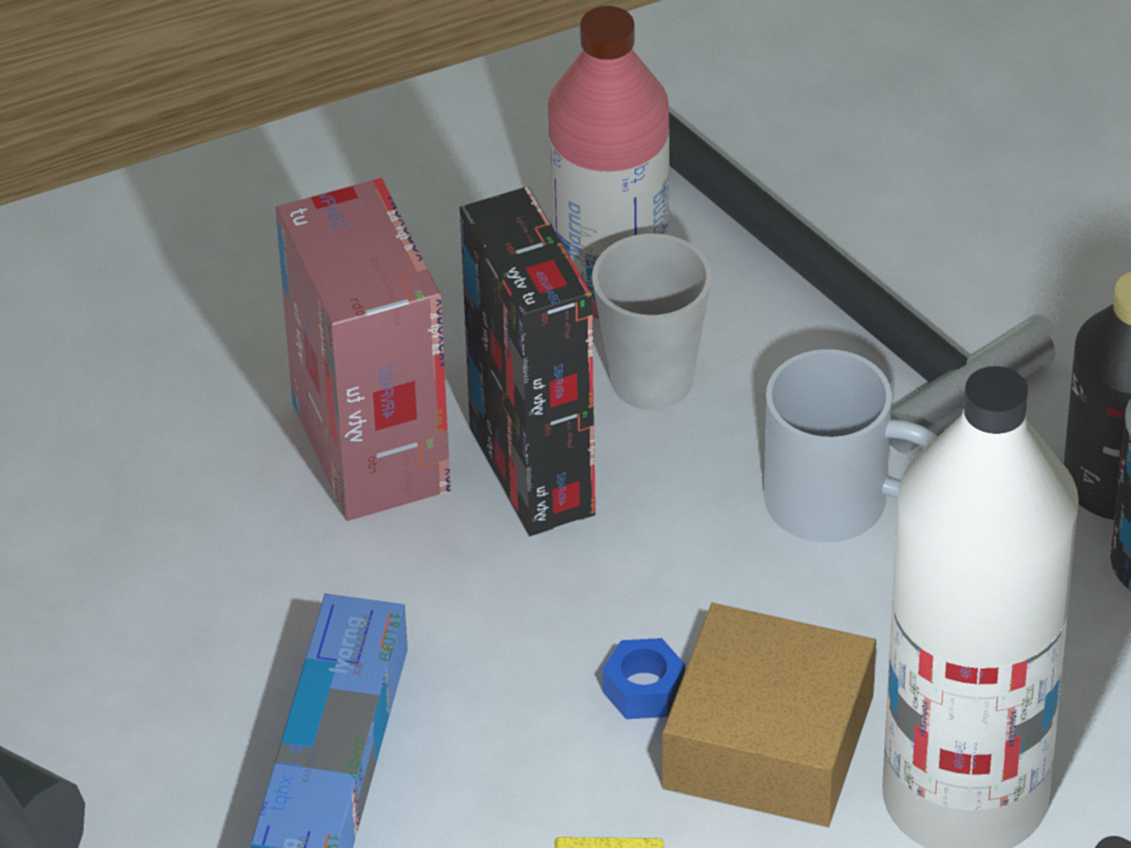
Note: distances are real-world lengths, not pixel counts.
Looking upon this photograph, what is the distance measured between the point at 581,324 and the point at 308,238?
161 mm

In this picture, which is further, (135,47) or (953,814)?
(135,47)

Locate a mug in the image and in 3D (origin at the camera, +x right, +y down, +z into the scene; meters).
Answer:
(830,445), at (0.143, 0.011, 2.521)

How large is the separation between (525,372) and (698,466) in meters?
0.171

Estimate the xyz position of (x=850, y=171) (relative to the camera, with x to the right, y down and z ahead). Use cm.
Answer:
(16.9, -15.0, 277.6)

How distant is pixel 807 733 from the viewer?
2.426m

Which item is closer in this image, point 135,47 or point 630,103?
point 630,103

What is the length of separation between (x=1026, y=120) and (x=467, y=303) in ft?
1.405

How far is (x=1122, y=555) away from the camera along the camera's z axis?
8.319 feet

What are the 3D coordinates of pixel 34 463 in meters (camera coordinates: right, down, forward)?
(-0.299, 0.022, 2.629)

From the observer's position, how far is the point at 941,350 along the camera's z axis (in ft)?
8.667

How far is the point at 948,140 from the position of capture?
279.2 cm

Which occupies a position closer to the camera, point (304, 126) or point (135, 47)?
point (304, 126)

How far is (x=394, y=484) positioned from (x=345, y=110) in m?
0.323

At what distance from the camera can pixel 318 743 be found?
8.001 ft

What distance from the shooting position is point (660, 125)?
260.5 centimetres

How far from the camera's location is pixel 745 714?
2435 millimetres

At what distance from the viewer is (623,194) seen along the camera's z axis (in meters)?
2.623

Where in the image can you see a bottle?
(607,144)
